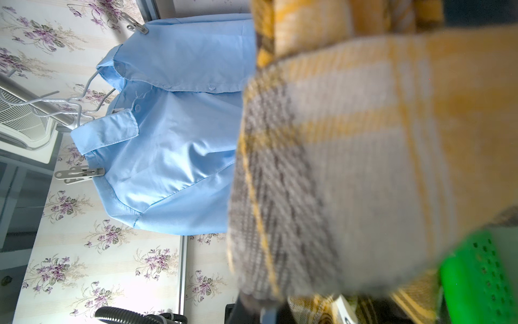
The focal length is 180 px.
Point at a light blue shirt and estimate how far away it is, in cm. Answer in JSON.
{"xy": [162, 143], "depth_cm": 30.2}
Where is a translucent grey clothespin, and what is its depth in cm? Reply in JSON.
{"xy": [133, 26], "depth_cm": 38.2}
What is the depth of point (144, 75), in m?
0.34
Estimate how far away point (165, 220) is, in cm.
30.1
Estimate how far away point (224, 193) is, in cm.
31.3
